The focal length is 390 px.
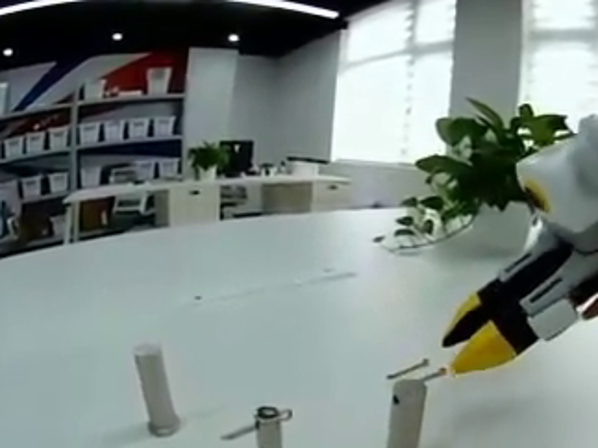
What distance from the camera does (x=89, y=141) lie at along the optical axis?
4.71 meters

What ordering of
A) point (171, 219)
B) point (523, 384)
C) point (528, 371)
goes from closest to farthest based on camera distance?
point (523, 384), point (528, 371), point (171, 219)

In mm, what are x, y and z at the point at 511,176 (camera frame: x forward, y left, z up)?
(759, -449, 122)

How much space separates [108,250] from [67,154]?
470.5cm

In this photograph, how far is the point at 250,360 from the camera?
13.88 inches

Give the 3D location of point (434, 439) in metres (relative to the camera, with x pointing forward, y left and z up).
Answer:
(0.233, -0.094, -0.150)

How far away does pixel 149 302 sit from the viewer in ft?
1.66

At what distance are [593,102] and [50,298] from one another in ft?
9.26

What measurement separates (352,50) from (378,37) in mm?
486

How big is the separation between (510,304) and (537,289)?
0.90 inches

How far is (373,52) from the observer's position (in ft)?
13.44

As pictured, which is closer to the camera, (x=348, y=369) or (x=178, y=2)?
(x=348, y=369)

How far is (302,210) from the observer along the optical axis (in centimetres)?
373.4

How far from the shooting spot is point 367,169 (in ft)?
13.32

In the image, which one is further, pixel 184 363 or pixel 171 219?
pixel 171 219

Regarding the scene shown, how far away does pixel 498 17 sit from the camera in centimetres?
251.3

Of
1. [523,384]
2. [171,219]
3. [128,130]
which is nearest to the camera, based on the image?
[523,384]

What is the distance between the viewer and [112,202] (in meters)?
4.67

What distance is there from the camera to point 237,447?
0.23 meters

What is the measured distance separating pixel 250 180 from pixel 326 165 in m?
1.24

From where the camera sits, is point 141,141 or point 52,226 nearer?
point 52,226

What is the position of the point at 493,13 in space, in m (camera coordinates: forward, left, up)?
(2.554, -1.414, 1.793)

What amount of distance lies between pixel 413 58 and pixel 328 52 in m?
1.64
